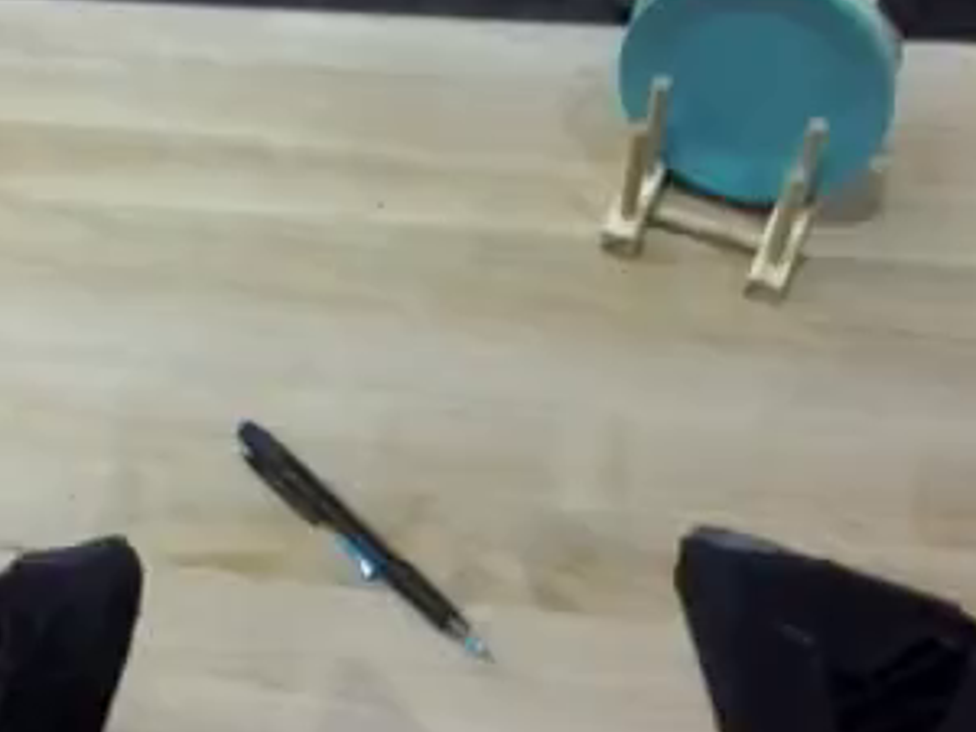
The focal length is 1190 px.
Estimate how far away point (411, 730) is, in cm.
46.0
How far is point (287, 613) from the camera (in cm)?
48.4
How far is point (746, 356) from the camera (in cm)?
51.5
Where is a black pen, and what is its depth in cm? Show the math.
Location: (281, 473)
Edges: (238, 433), (482, 658)
Apparent size = sqrt((482 - 238)^2 + (658 - 433)^2) = 332 px
Actual size: about 14.1 cm
Distance from the camera = focal length * actual size / apparent size = 1190 * 14.1 / 332 = 50.5 cm
